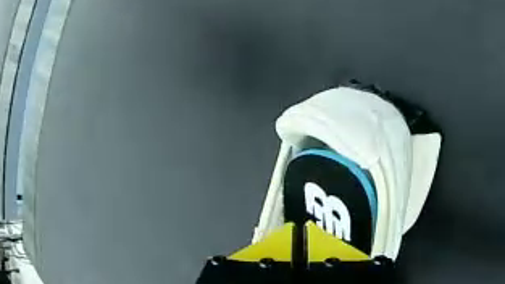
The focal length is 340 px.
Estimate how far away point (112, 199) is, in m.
0.40
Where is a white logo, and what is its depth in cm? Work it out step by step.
Location: (326, 207)
Edges: (305, 187), (349, 232)
Size in the image = √((349 − 305)² + (232 − 187)²) = 63 px
Real size ≈ 3.4 cm
Distance = focal length × real size ÷ size in the image = 340 × 3.4 ÷ 63 = 18.3 cm
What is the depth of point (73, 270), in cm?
45.2
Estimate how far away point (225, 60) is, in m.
0.33
